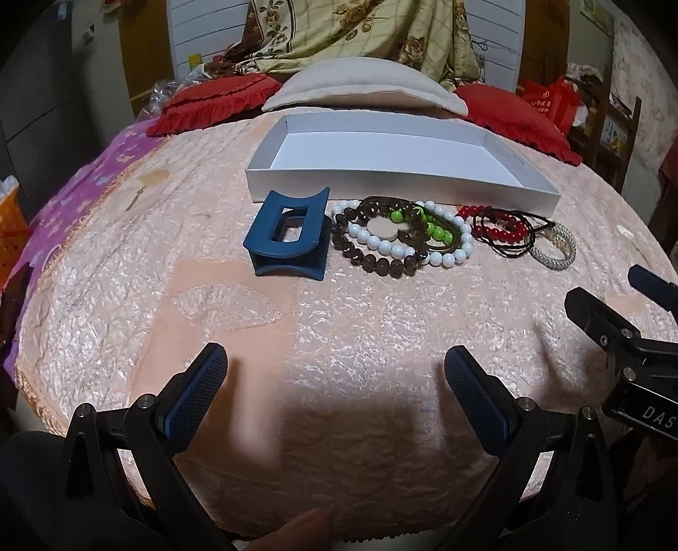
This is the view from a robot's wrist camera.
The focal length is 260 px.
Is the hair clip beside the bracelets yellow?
No
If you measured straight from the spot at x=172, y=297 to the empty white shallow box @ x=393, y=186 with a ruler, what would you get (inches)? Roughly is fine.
8 inches.
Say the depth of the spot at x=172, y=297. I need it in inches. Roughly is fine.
6 inches.
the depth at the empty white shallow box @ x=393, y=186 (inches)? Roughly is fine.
8 inches.
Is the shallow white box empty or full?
Empty
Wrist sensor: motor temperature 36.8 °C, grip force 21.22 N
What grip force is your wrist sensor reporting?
21.22 N
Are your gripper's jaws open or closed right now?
Open
